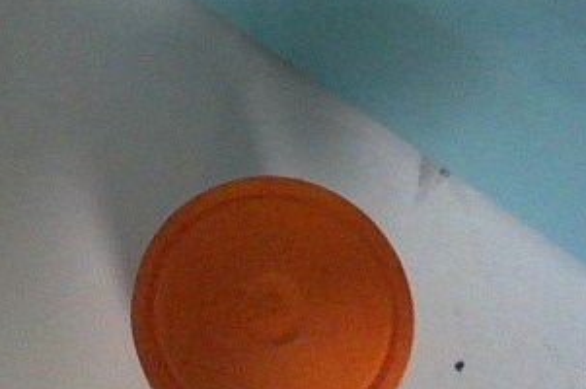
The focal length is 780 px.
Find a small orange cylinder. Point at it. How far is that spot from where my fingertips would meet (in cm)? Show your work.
Where the fingertips would meet: at (247, 358), depth ≈ 10.0 cm
Small orange cylinder: at (273, 316), depth ≈ 12.5 cm
Forward = object depth − fingertip depth = 12.5 − 10.0 = 2.5 cm
Right of the fingertips ≈ 0.6 cm
Down from the fingertips ≈ -0.1 cm
Total distance = √(forward² + right² + down²) = √(2.5² + 0.6² + (-0.1)²) = 2.6 cm
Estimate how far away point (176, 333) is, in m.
0.124
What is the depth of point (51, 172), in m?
0.217
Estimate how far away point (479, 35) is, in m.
0.158
